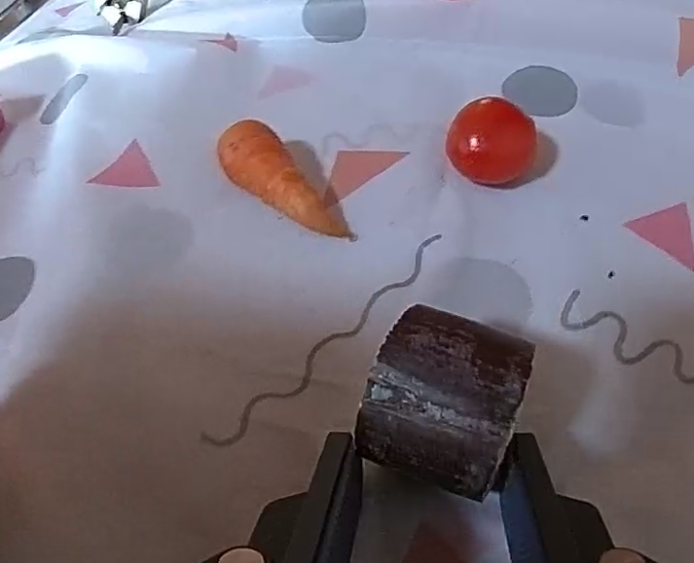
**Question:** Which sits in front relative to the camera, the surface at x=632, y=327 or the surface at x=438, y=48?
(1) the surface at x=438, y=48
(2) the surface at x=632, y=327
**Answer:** (2) the surface at x=632, y=327

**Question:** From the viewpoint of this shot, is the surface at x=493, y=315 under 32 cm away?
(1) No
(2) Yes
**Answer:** (2) Yes

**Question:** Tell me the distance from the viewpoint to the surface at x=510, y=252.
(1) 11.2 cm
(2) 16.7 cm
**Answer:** (2) 16.7 cm

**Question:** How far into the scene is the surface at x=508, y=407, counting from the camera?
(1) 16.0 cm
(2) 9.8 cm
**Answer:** (2) 9.8 cm

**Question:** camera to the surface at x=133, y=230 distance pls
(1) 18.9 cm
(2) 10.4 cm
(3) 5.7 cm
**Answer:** (1) 18.9 cm

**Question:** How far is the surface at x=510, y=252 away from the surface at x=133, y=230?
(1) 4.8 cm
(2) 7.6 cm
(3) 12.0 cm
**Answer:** (3) 12.0 cm

